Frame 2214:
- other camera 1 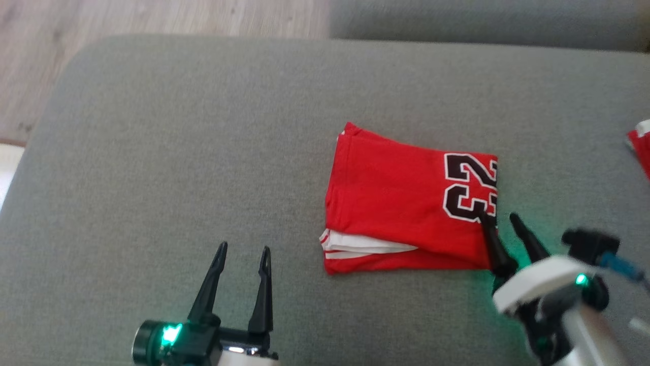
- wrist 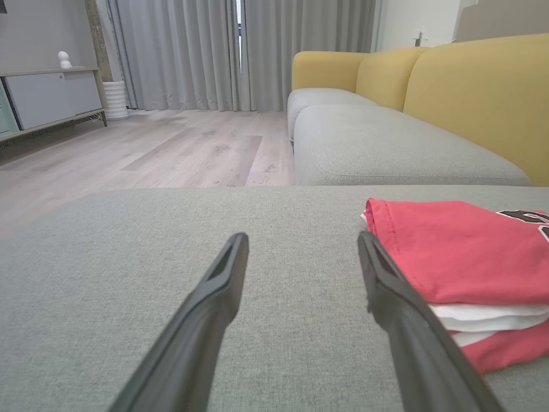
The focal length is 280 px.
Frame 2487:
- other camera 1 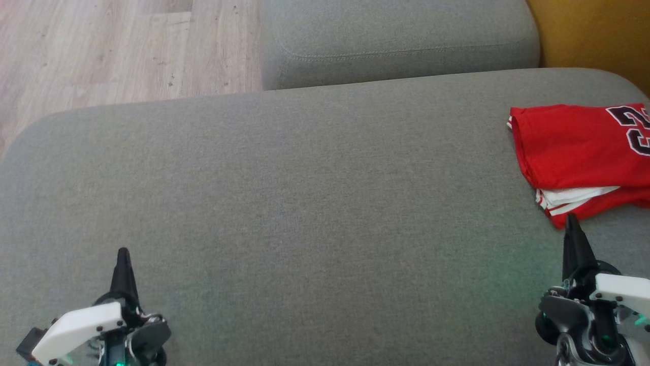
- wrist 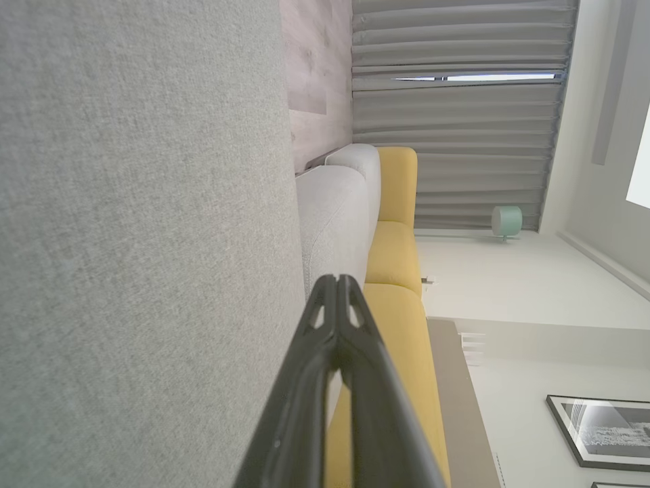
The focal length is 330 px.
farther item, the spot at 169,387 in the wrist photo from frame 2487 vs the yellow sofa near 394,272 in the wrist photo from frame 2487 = The yellow sofa near 394,272 in the wrist photo from frame 2487
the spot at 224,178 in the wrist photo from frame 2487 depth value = 0.21 metres
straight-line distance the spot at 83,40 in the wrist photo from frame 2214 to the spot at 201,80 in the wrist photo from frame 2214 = 1.17 metres
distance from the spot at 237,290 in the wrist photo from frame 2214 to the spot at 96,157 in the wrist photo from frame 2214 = 2.12 metres
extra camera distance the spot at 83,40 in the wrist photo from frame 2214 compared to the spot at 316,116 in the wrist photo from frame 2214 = 1.63 metres
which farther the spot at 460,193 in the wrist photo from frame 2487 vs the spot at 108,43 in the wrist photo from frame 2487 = The spot at 460,193 in the wrist photo from frame 2487
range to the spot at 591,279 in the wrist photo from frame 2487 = 2.38 metres
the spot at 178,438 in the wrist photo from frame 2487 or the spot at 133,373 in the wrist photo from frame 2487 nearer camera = The spot at 133,373 in the wrist photo from frame 2487
